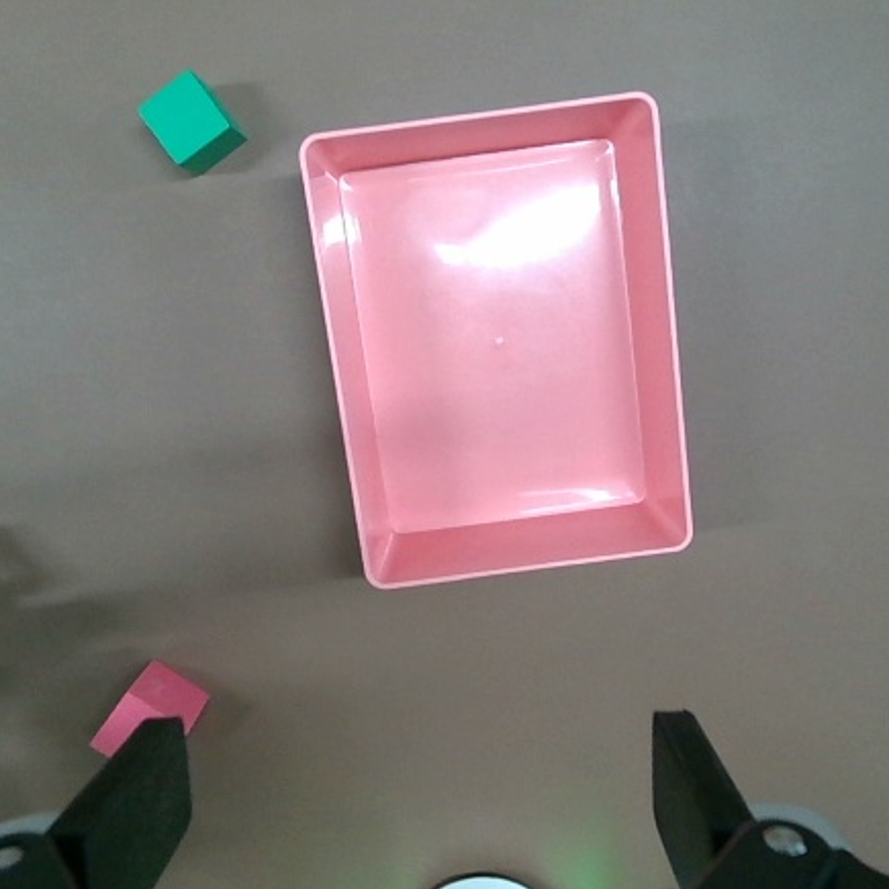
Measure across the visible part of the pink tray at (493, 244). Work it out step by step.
True size ≈ 32.6 cm
Edge pixels: (476, 115), (534, 567)
Size in the image = sqrt((534 - 476)^2 + (567 - 115)^2) = 456 px
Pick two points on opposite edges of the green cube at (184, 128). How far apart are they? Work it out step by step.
True size ≈ 5.2 cm
Edge pixels: (162, 146), (219, 103)
Size in the image = sqrt((219 - 162)^2 + (146 - 103)^2) = 71 px
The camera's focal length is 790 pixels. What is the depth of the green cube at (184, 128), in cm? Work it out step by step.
Distance from the camera = focal length * true size / size in the image = 790 * 5.2 / 71 = 57.9 cm
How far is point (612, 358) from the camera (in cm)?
65.0
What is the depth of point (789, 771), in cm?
72.6
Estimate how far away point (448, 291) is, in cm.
63.8
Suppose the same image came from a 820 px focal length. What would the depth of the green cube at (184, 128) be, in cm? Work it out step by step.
Distance from the camera = focal length * true size / size in the image = 820 * 5.2 / 71 = 60.1 cm
